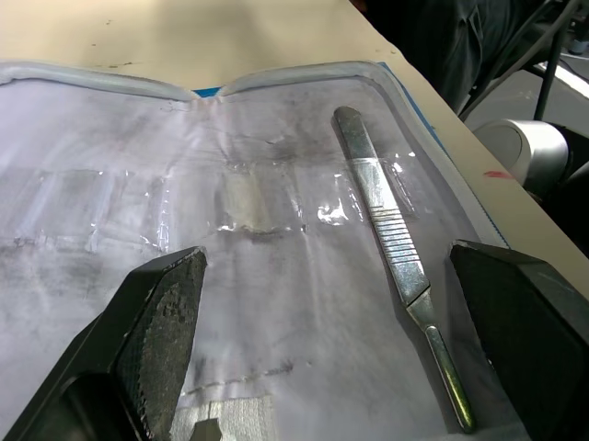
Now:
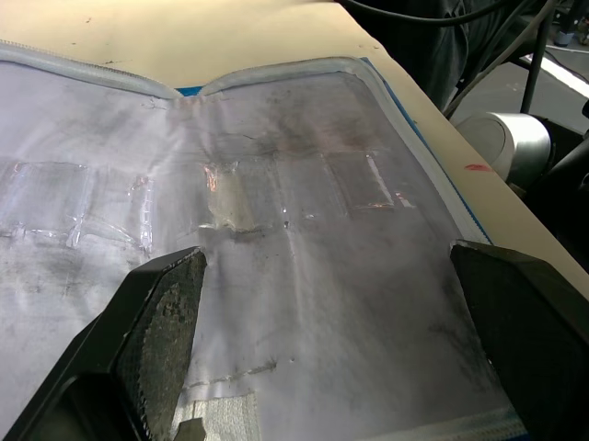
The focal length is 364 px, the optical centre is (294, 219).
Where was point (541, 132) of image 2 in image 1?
[558, 140]
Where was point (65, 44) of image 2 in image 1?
[86, 45]
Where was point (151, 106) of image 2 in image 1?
[169, 108]
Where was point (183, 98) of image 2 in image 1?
[201, 99]
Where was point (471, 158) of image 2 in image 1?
[490, 165]
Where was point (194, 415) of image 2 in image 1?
[210, 416]
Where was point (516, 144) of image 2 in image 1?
[533, 151]
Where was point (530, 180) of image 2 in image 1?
[546, 188]
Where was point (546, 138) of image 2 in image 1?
[563, 146]
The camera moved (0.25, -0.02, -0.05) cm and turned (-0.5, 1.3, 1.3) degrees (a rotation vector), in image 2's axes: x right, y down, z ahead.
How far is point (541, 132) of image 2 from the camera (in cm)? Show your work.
Same point in image 1: (558, 140)
Lens distortion: too large to triangulate
Depth by eye ≈ 30.1 cm
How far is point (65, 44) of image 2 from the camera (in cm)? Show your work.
Same point in image 1: (86, 45)
Lens distortion: small
Corrected for the turn = (86, 45) rotated by (0.5, -1.3, -1.3) degrees = (70, 44)
Disparity in x = 70 - 65 = 5 px, too small to triangulate
Depth by eye ≈ 19.0 cm
